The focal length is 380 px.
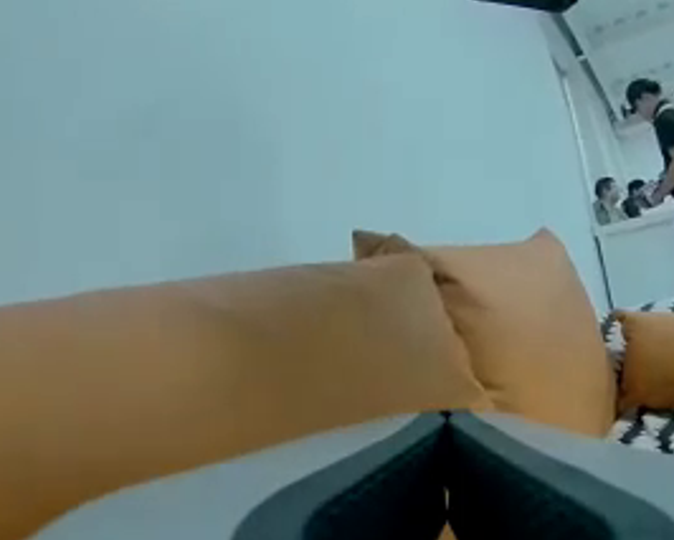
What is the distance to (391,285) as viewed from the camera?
27.3cm

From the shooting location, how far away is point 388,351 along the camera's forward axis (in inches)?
9.66

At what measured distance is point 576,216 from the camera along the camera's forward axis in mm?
1566

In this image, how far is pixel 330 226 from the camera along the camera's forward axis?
0.56 meters

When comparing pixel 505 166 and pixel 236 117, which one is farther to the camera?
pixel 505 166

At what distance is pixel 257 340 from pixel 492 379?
224 millimetres

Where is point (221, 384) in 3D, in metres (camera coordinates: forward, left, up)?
(0.185, 0.055, -0.054)

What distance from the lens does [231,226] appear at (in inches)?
18.35

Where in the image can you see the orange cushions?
[89,386]

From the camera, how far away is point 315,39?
590 mm

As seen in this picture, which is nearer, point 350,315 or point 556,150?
point 350,315

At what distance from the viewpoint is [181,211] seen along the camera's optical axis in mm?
427

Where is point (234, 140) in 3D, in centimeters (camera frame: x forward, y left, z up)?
(47.6, 13.3, 15.8)

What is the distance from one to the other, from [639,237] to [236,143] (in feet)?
6.53

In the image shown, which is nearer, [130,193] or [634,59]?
[130,193]

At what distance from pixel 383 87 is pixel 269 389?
66.8 centimetres

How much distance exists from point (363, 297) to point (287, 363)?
7.0 cm

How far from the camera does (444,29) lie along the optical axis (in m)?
0.95
